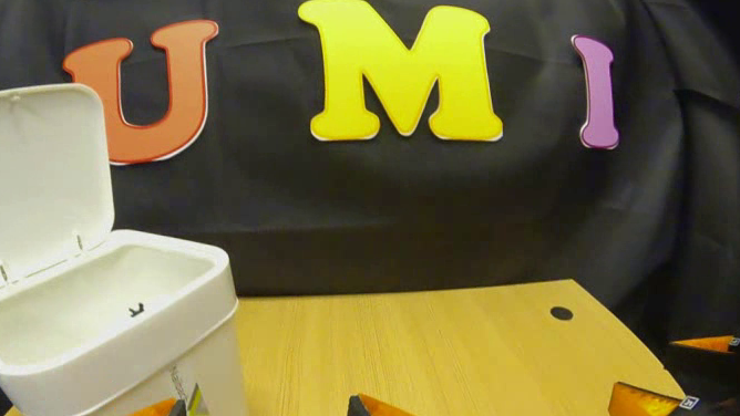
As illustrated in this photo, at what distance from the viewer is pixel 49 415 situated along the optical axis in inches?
3.84

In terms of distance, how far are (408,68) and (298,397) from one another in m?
0.64

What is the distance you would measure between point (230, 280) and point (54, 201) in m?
0.20

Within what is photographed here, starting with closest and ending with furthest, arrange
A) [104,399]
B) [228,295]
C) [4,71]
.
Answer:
[104,399] → [228,295] → [4,71]

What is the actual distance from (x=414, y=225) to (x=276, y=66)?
0.41 m

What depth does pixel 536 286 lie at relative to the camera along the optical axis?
2.553 feet

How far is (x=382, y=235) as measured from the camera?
0.66 m

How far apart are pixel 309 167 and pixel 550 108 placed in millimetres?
515

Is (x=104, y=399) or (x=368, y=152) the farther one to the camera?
(x=368, y=152)

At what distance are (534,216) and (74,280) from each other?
793mm

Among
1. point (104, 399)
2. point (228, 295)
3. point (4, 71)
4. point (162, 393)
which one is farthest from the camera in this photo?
point (4, 71)

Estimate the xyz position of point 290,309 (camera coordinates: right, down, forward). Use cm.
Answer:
(-15.0, 22.4, 65.0)

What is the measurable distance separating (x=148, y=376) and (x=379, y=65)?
2.048 feet

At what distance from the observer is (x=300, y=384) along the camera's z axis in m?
0.44

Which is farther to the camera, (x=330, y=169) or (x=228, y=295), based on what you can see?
(x=330, y=169)

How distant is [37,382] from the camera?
9.4 centimetres

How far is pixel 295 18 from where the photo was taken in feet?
1.87

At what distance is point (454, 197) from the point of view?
0.66 m

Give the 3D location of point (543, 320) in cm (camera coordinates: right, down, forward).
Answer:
(37.0, 23.5, 63.4)

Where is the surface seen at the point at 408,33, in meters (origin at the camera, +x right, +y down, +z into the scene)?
(0.096, -0.377, 0.606)

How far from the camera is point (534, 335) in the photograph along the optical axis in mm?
581

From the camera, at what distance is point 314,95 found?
1.940ft

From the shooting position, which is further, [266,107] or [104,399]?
[266,107]
